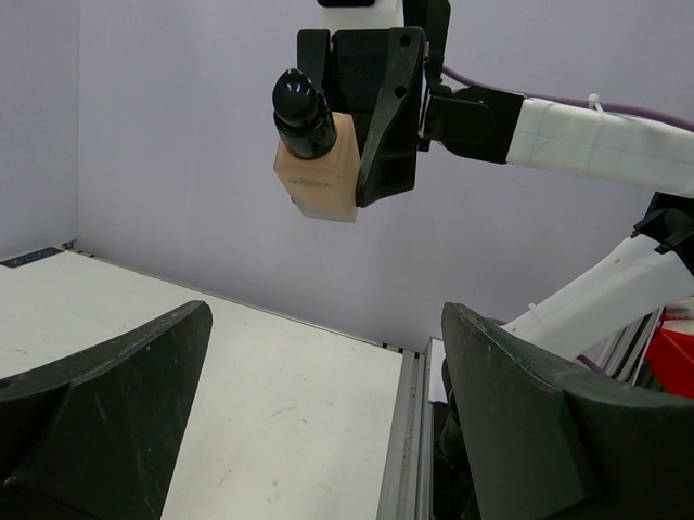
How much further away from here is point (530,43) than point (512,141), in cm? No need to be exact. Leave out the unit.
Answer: 25
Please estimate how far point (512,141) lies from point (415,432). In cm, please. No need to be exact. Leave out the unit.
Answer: 36
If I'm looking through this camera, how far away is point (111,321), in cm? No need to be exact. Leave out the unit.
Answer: 63
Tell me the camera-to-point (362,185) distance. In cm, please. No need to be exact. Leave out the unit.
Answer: 23
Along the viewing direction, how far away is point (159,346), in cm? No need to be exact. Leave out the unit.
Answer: 11
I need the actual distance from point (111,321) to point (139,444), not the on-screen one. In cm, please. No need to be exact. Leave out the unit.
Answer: 60
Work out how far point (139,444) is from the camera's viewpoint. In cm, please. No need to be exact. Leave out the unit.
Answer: 10
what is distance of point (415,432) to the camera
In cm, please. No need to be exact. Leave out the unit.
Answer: 53
